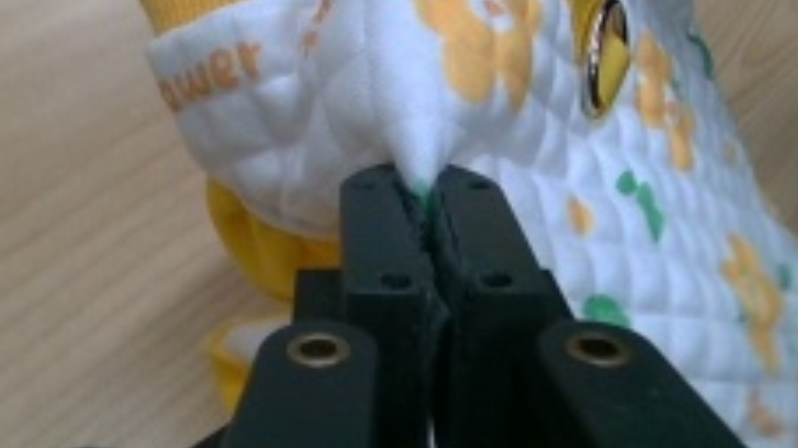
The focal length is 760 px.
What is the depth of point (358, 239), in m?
0.086
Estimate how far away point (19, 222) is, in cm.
22.4
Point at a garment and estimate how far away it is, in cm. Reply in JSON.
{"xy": [411, 19], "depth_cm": 11.4}
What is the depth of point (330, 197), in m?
0.129
